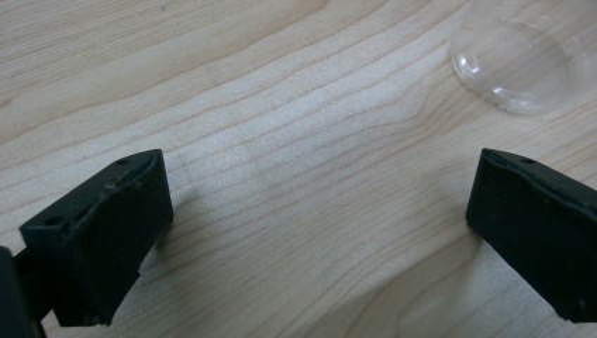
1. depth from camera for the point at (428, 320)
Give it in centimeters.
roughly 8.6 centimeters
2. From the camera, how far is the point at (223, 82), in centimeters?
roughly 11.4 centimeters
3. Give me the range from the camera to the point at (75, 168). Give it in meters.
roughly 0.101 meters
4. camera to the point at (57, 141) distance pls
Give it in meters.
roughly 0.104 meters
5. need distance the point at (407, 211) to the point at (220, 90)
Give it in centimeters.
roughly 7.8 centimeters
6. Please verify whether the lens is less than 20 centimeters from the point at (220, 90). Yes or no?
yes
